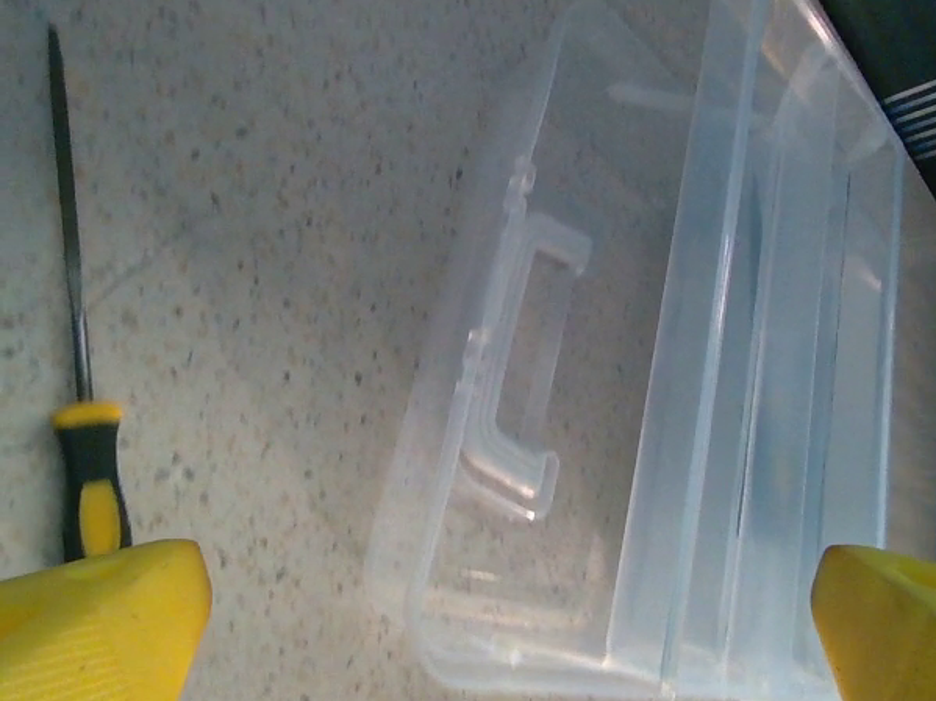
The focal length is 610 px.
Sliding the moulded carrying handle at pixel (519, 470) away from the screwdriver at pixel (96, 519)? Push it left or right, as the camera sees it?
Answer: right
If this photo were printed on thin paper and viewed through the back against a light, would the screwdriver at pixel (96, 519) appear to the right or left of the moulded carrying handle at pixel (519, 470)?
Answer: right
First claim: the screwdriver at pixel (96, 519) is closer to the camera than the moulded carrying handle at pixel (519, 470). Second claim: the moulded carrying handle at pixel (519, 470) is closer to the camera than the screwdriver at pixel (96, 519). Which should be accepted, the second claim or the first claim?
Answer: the first claim
